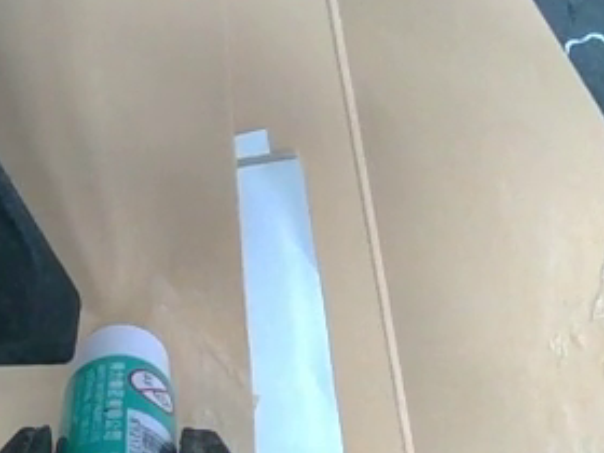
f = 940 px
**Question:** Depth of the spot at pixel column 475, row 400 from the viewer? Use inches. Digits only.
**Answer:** 6.8

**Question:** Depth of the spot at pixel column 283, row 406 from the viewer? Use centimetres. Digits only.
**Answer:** 17.3

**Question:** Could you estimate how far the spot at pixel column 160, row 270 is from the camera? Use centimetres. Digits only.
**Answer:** 17.2

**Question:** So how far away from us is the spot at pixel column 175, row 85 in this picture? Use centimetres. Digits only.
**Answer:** 17.1

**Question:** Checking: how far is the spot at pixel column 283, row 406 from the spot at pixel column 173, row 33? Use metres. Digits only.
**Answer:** 0.071

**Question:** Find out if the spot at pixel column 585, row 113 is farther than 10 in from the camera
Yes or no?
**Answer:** no

